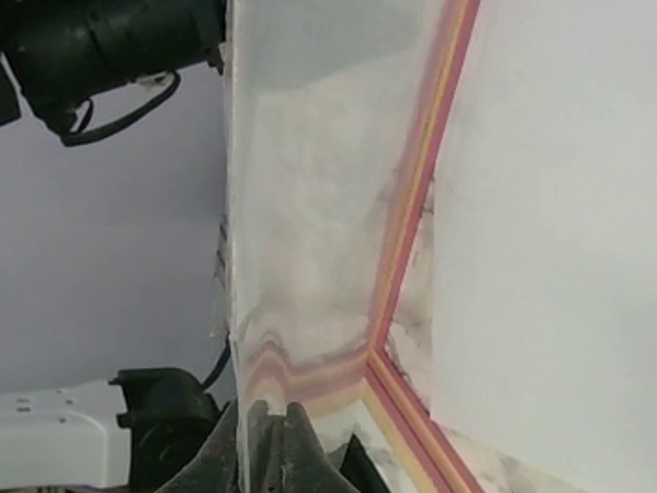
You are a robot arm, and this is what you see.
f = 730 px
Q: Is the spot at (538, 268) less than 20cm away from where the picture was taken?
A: no
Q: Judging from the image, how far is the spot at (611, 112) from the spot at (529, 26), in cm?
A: about 6.7cm
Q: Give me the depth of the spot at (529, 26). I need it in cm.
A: about 33.2cm
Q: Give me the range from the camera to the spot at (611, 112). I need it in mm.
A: about 287mm
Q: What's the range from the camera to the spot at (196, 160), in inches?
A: about 29.1in
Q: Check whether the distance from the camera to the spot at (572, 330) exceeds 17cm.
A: yes
